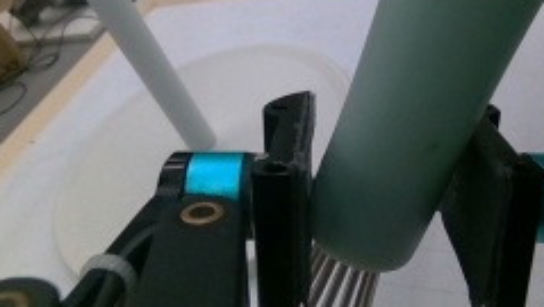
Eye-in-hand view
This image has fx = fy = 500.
### Estimate, in the real 3D scene, the distance from pixel (381, 39) to pixel (504, 296). Measure in cm. Tell me briefly.
The distance is about 4.6 centimeters.

### Estimate, in the real 3D scene, the distance from pixel (458, 14) to pixel (117, 98). Measure in cm. Tell me briefly.
The distance is about 40.2 centimeters.

### Estimate, in the real 3D scene, the distance from pixel (333, 171) to pixel (128, 155). Measure in cm. Tell me briefly.
The distance is about 28.4 centimeters.

### How do pixel (117, 98) and pixel (504, 296) compare, which is closer to the camera? Tell me briefly.
The closer one is pixel (504, 296).

### How far is pixel (128, 155) from where the picture was taken (cm)? Tell me briefly.
35.1 centimeters, roughly.

### Distance from camera to pixel (381, 39): does it exceed 4 centimeters?
Yes.

### Which sits closer to the camera, pixel (458, 14) or pixel (333, 171), in this frame? Tell me briefly.
Looks like pixel (458, 14).

### What is the depth value of pixel (167, 214) (cm)? Tell me briefly.
I'd say 7.4 centimeters.

